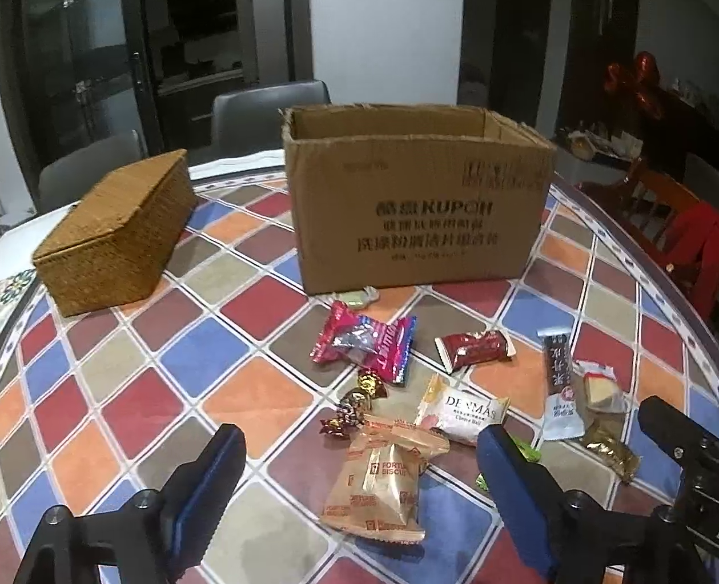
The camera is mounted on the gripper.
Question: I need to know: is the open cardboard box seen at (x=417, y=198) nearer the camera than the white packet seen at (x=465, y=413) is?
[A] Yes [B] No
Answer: [B]

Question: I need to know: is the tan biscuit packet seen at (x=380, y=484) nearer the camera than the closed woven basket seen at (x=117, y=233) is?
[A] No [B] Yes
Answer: [B]

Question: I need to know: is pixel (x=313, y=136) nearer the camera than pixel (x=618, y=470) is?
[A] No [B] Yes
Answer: [A]

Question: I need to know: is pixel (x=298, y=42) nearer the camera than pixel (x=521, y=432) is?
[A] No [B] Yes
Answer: [A]

